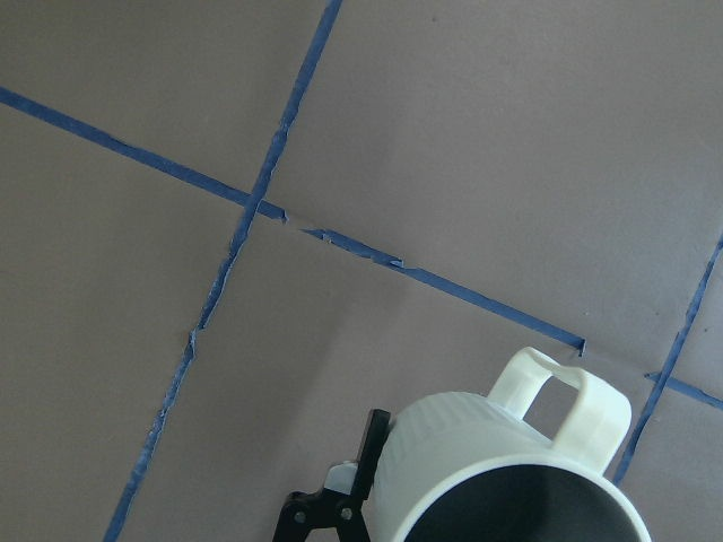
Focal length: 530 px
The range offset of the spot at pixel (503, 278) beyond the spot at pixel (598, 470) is 0.252 m.
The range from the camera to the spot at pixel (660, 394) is 0.479 m.
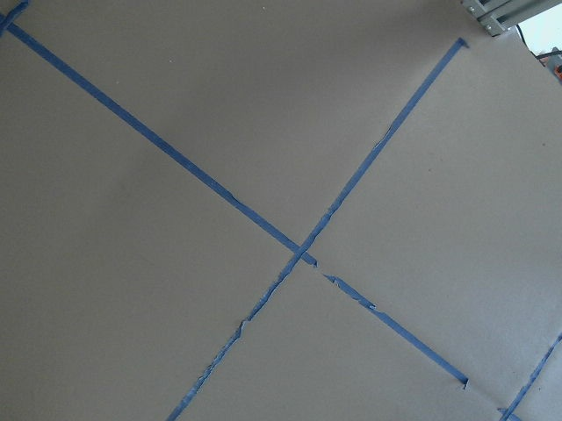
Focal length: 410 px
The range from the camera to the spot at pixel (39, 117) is 0.428 m.
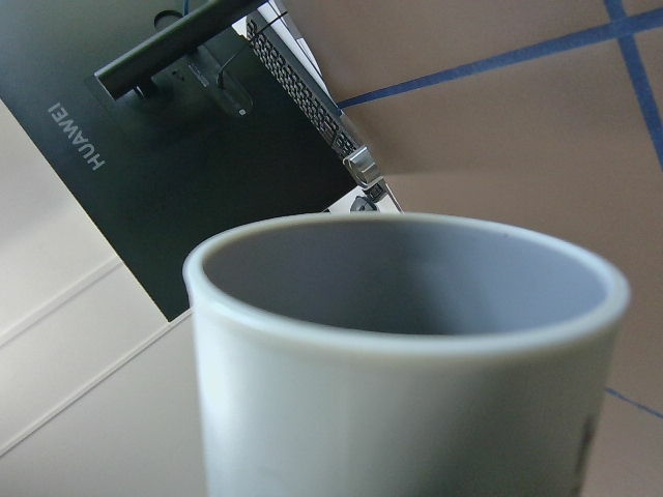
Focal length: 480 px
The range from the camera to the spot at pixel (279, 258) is 0.147 m.
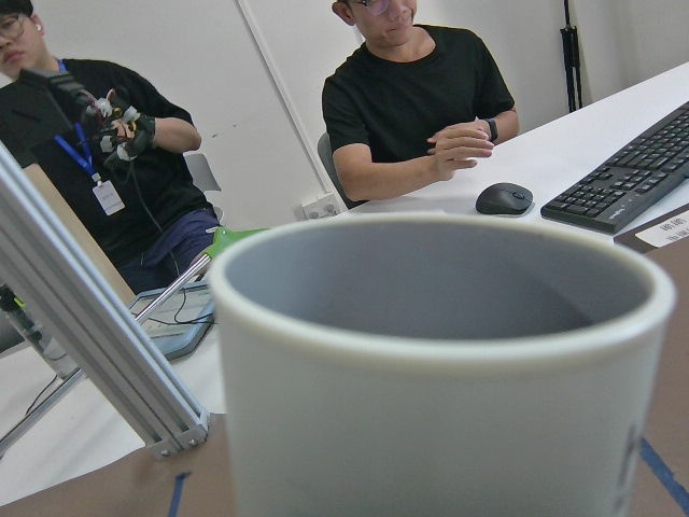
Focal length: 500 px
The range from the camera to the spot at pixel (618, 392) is 0.102 m.
